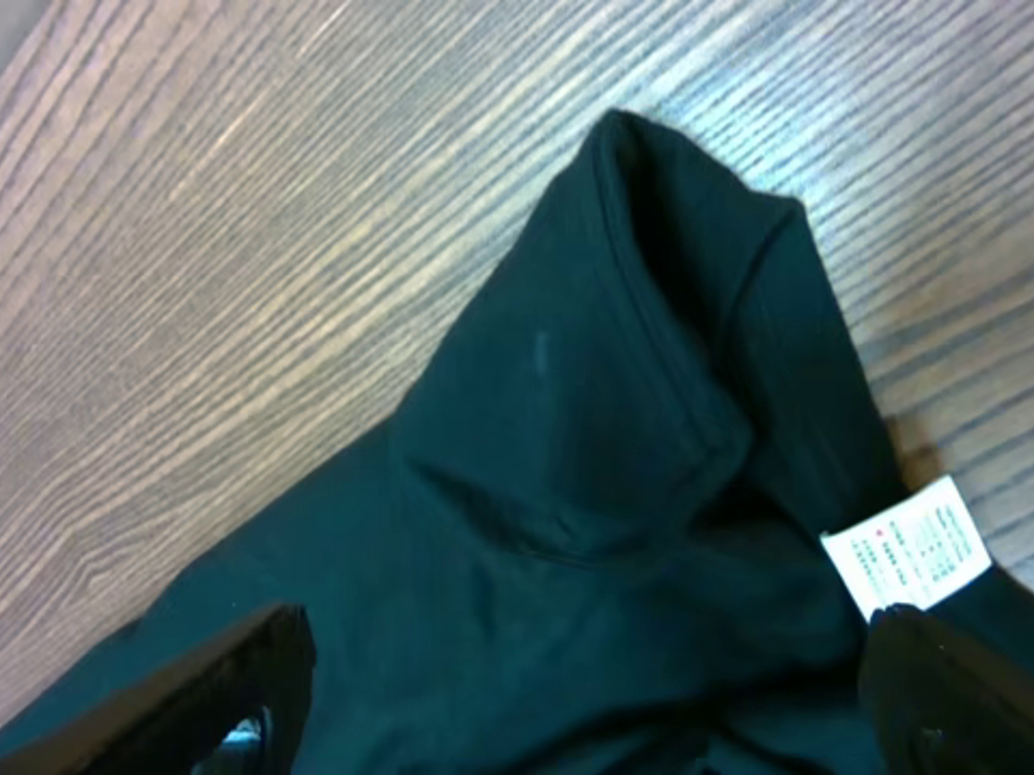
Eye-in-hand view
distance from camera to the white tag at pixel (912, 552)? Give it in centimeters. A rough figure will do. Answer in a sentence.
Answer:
From the viewpoint of this photo, the white tag at pixel (912, 552) is 18 cm away.
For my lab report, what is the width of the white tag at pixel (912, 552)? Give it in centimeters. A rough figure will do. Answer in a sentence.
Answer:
From the image, the width of the white tag at pixel (912, 552) is estimated at 4 cm.
